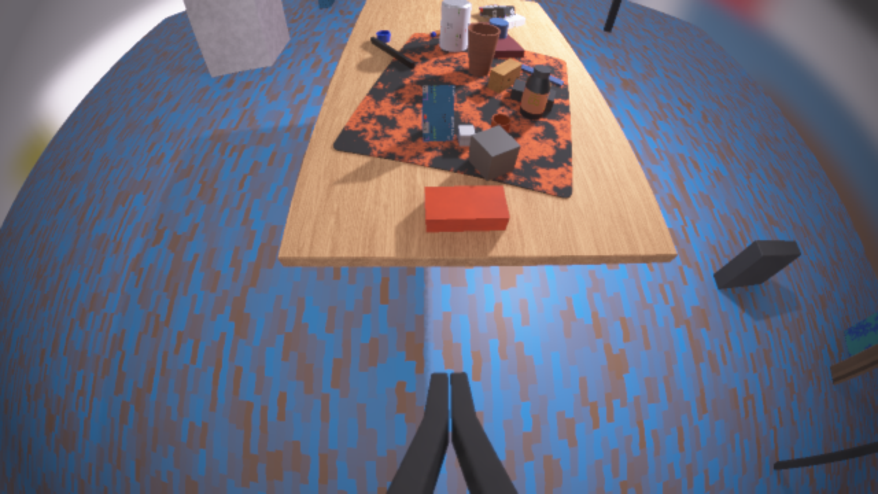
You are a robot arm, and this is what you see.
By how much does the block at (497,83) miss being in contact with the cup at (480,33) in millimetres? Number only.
25
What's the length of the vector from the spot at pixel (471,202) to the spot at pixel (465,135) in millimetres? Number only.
138
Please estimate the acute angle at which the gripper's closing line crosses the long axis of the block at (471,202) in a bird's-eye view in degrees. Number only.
3
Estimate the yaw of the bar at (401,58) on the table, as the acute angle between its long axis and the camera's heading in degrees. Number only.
41
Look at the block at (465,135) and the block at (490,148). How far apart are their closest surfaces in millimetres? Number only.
22
